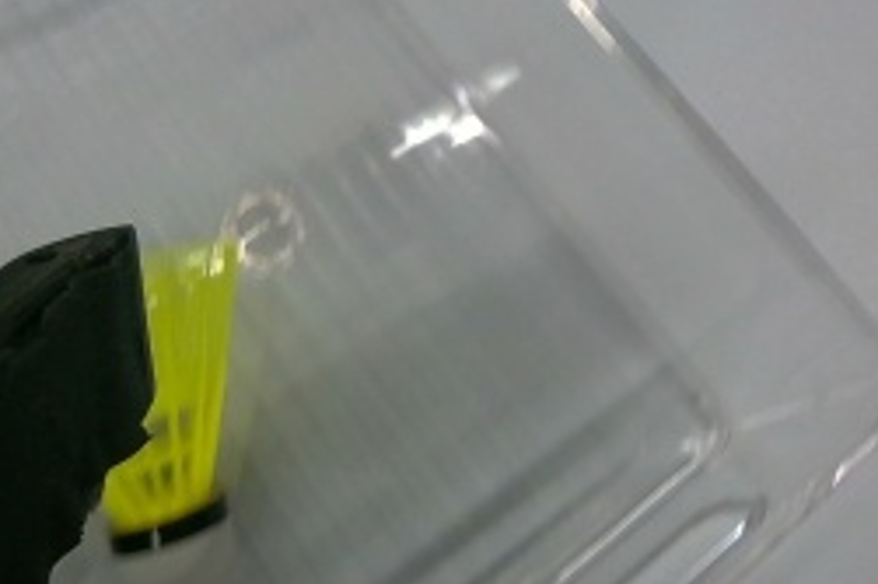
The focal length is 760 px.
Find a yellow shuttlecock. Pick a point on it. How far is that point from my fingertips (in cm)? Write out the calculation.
Where the fingertips would meet: at (516, 281), depth ≈ 11.4 cm
Yellow shuttlecock: at (159, 501), depth ≈ 18.7 cm
Forward = object depth − fingertip depth = 18.7 − 11.4 = 7.3 cm
Right of the fingertips ≈ -8.2 cm
Down from the fingertips ≈ 6.0 cm
Distance = √(forward² + right² + down²) = √(7.3² + (-8.2)² + 6.0²) = 12.5 cm
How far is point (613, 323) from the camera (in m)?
0.225
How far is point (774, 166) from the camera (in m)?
0.249
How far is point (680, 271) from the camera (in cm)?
23.3
